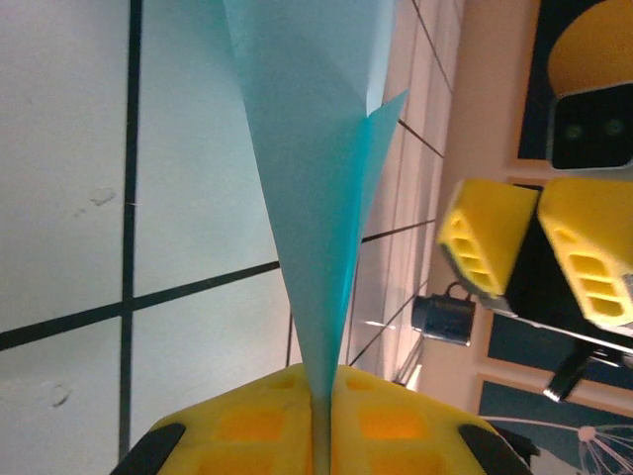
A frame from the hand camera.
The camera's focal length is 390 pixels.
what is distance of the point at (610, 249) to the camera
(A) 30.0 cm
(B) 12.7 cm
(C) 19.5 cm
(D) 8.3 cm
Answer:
B
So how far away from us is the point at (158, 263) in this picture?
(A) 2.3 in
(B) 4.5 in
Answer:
B
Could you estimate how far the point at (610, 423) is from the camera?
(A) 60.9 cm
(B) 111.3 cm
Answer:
A
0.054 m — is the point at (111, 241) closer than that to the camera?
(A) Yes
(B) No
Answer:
B
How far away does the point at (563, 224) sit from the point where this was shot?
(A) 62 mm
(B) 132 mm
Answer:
B
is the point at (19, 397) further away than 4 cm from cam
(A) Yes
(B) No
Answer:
A
